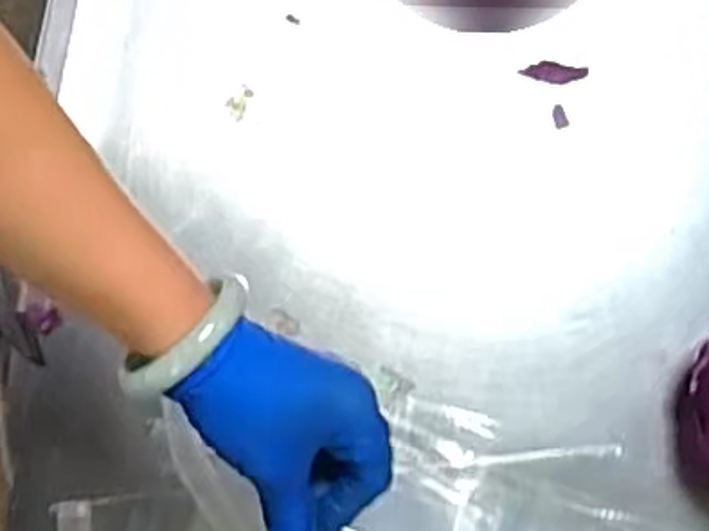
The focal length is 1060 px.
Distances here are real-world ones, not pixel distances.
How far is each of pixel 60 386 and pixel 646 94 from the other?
409 mm

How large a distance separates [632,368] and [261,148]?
272 millimetres

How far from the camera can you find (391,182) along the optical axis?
691mm

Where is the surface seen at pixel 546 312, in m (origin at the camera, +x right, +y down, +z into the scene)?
(0.122, 0.030, 0.670)

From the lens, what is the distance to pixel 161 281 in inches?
18.15

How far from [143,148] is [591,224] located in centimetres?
29.0

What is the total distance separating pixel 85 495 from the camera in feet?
2.109

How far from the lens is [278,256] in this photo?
2.237 feet

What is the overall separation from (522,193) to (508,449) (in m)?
0.163

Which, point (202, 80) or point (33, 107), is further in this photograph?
point (202, 80)

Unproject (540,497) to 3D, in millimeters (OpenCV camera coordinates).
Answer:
(113, 140, 644)

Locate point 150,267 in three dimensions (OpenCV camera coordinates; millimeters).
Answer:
(-85, 0, 457)

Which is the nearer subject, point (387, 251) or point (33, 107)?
point (33, 107)

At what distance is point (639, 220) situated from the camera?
0.673m

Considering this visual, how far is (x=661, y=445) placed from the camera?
0.648 meters

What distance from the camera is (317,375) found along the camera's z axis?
491mm

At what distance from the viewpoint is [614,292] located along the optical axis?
26.19 inches

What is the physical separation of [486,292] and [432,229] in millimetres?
54

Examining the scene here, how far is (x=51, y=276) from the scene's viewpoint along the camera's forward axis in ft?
1.471

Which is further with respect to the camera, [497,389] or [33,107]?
[497,389]

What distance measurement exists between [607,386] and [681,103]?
0.191 metres
